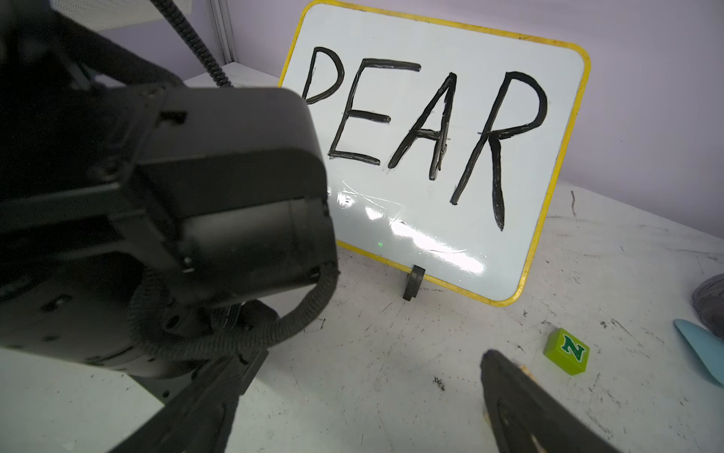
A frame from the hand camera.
- Left/right offset of the whiteboard at column 431, row 242 with respect to the end effector in mm? Use signs: + is right.
= +82
- Moving forward 100 mm along where it's aimed, does the hand stay short of the whiteboard at column 431, row 242? Return a boolean.
= True
